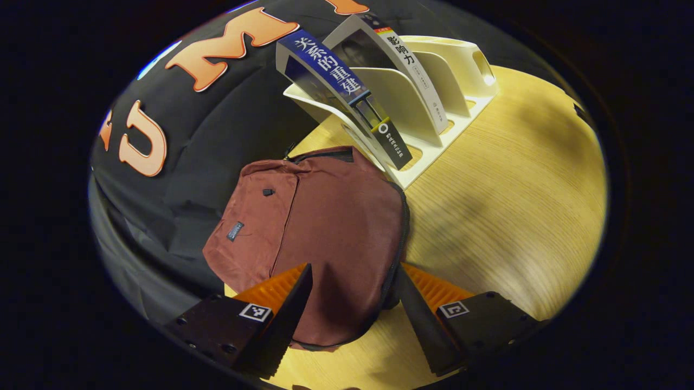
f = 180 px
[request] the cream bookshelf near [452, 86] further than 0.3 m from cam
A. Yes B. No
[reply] B
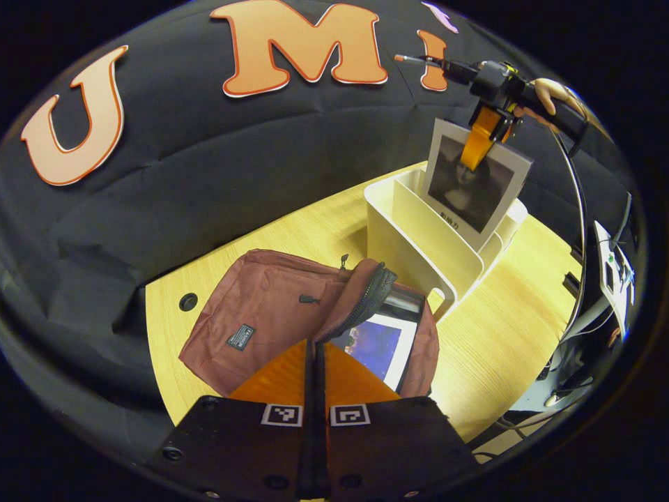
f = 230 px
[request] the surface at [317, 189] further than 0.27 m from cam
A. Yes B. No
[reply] A
